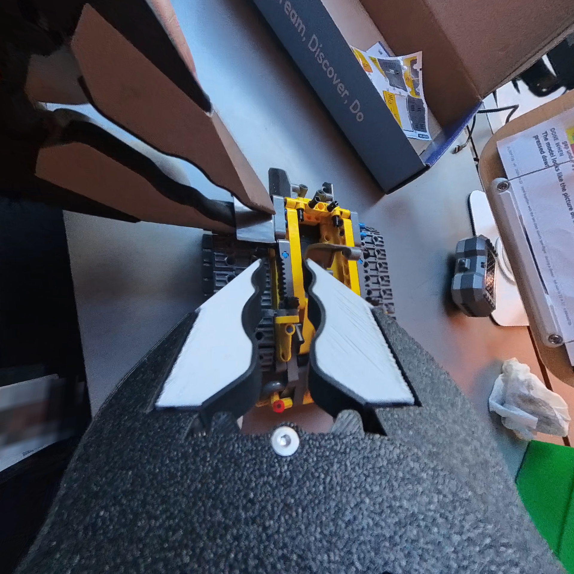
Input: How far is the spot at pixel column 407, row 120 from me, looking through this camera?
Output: ~35.4 cm.
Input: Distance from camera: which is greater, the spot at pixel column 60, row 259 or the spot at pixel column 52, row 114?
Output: The spot at pixel column 60, row 259.
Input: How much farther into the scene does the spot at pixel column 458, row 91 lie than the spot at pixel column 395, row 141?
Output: ~10.4 cm.
